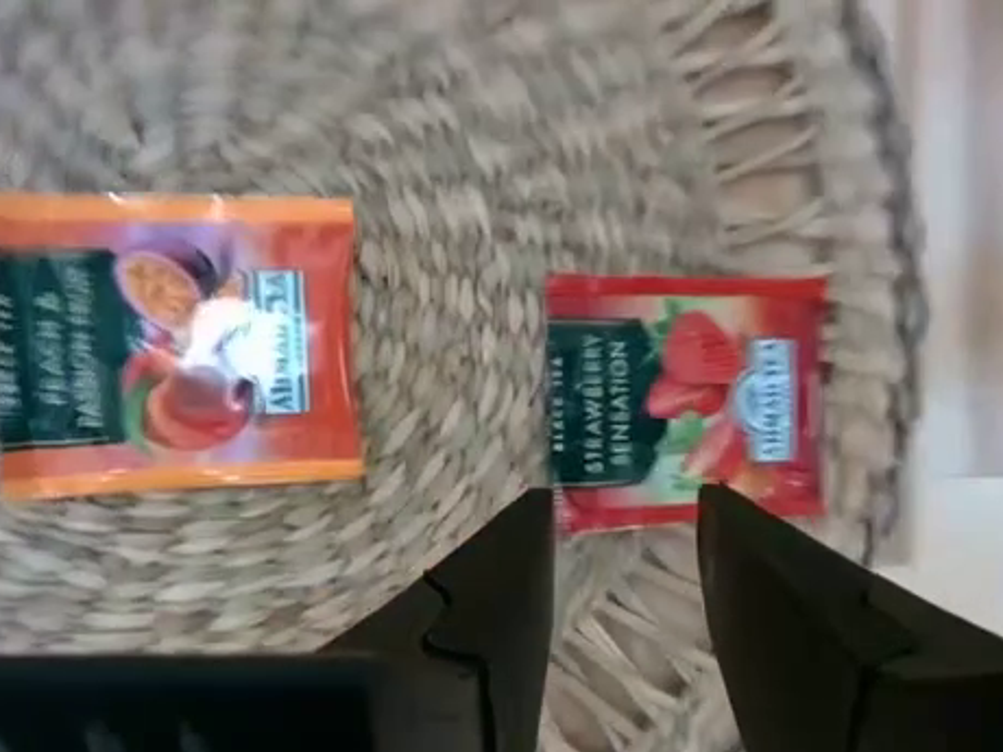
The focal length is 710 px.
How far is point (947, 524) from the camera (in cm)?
20.8
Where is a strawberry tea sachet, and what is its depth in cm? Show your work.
Position in the image: (681, 352)
Endpoints: (685, 280), (685, 519)
Span in pixels = 519 - 280 = 239 px
Real span ≈ 6.4 cm
Depth = focal length × real span / span in pixels = 710 × 6.4 / 239 = 19.0 cm
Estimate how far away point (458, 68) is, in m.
0.175
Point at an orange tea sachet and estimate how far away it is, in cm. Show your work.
Position in the image: (166, 304)
Endpoints: (166, 197), (181, 486)
Span in pixels = √((181 - 166)² + (486 - 197)²) = 289 px
Real span ≈ 6.5 cm
Depth = focal length × real span / span in pixels = 710 × 6.5 / 289 = 16.0 cm
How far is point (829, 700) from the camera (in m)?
0.065
